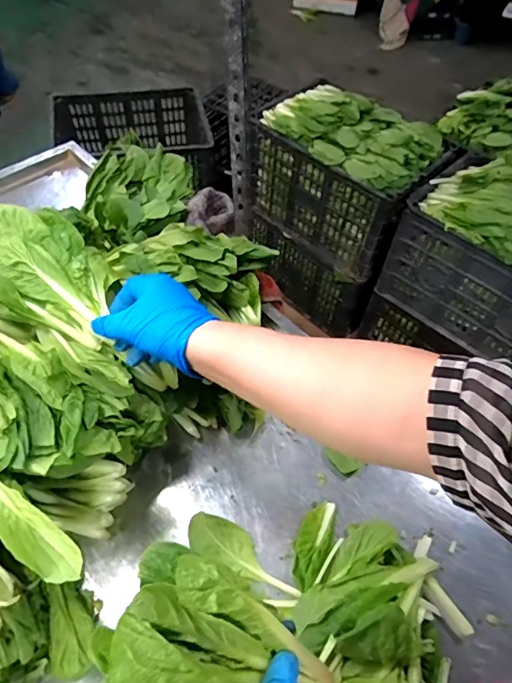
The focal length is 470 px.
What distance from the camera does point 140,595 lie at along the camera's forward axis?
28.3cm

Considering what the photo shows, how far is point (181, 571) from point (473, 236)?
96.5cm

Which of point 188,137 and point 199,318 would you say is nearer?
point 199,318

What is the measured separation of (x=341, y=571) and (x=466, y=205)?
2.834 ft

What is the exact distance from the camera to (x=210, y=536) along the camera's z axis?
53.8cm

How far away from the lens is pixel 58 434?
0.41 meters

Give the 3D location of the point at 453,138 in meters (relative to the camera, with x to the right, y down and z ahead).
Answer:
(0.531, -0.545, 1.257)

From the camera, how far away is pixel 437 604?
0.51 m

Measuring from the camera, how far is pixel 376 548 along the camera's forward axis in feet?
1.69

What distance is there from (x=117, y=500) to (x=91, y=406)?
0.488ft

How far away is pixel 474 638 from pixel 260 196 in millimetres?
1192

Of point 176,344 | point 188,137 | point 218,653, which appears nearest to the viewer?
point 218,653

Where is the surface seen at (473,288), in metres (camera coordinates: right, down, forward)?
(0.504, -0.124, 1.083)

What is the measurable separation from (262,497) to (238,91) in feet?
1.57

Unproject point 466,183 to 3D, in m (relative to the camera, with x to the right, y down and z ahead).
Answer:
(0.490, -0.368, 1.092)

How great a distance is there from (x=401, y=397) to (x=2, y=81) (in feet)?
8.88

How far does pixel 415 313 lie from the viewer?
4.106 ft

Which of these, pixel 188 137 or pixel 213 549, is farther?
pixel 188 137

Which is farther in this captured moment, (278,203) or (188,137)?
(188,137)

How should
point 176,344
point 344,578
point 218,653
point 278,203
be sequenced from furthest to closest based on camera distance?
point 278,203
point 344,578
point 176,344
point 218,653

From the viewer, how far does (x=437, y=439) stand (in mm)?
313

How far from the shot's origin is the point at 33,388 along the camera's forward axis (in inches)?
16.19

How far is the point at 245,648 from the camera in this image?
1.023 ft
